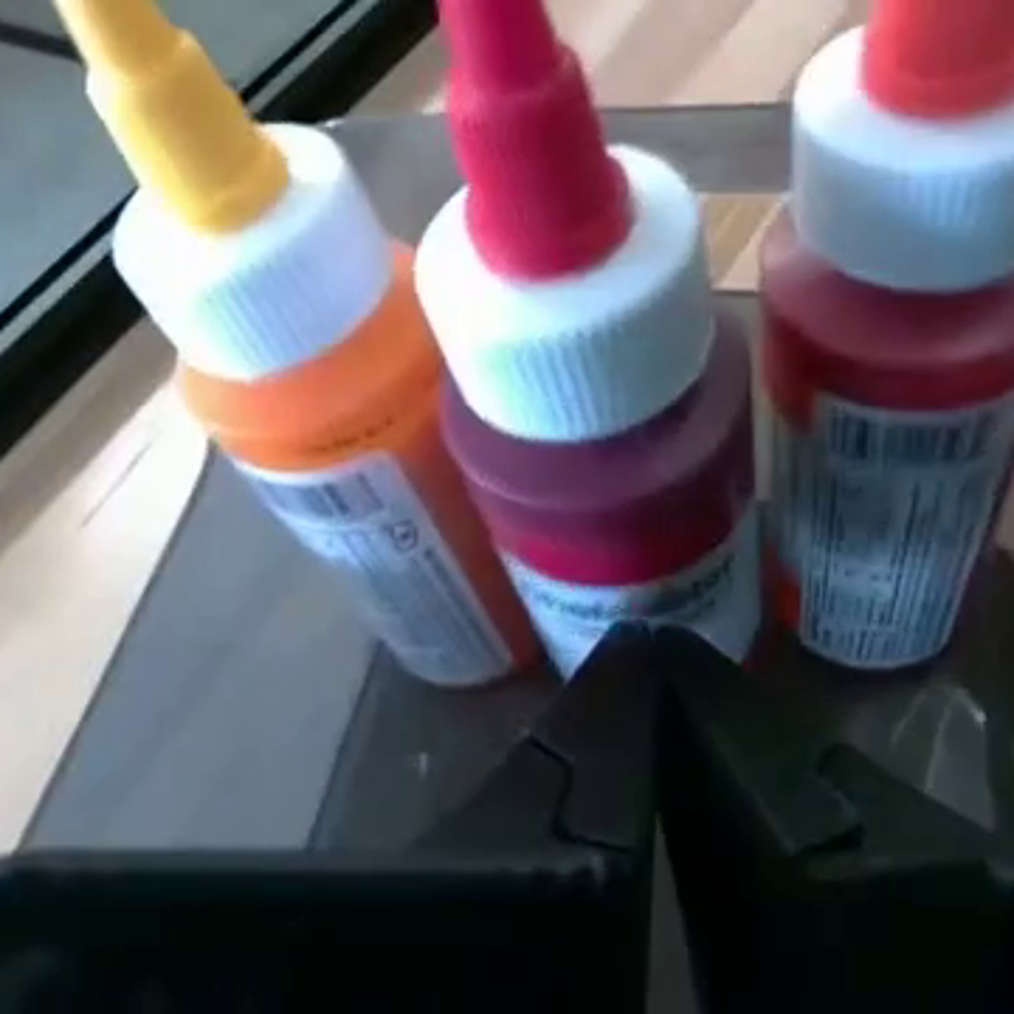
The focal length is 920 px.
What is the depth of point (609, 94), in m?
0.26
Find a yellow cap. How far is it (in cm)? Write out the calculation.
Position in the image: (209, 164)
Endpoints: (115, 141), (213, 66)
Size in the image = sqrt((213 - 115)^2 + (141 - 66)^2) = 123 px
Actual size ≈ 1.2 cm
Distance = focal length * actual size / size in the image = 920 * 1.2 / 123 = 9.0 cm
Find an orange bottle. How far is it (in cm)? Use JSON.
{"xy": [266, 268], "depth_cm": 9.1}
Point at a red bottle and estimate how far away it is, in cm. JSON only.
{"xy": [922, 243], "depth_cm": 8.2}
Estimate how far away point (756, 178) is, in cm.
22.8
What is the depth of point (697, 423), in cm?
9.0
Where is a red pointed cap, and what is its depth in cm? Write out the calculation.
Position in the image: (539, 170)
Endpoints: (455, 146), (599, 118)
Size in the image = sqrt((599 - 455)^2 + (146 - 118)^2) = 147 px
Actual size ≈ 1.1 cm
Distance = focal length * actual size / size in the image = 920 * 1.1 / 147 = 6.9 cm
